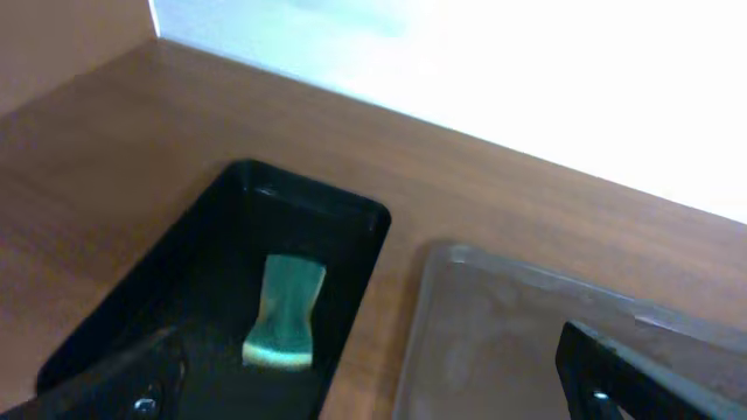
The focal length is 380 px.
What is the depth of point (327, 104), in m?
0.591
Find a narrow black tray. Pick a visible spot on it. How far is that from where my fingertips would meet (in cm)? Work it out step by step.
Where the fingertips would meet: pixel (371, 345), depth ≈ 9.5 cm
Narrow black tray: pixel (187, 291), depth ≈ 34.4 cm
Ahead = object depth - fingertip depth = 34.4 - 9.5 = 24.9 cm
Right of the fingertips ≈ -17.0 cm
Down from the fingertips ≈ 3.9 cm
Distance = √(ahead² + right² + down²) = √(24.9² + (-17.0)² + 3.9²) = 30.4 cm
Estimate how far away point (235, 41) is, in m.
0.613
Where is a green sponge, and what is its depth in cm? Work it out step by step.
Pixel: (284, 314)
Edges: (275, 367), (292, 257)
Span in pixels = √((292 - 275)² + (367 - 257)²) = 111 px
Actual span ≈ 9.5 cm
Depth = focal length × actual span / span in pixels = 380 × 9.5 / 111 = 32.5 cm
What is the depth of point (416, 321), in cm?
35.3
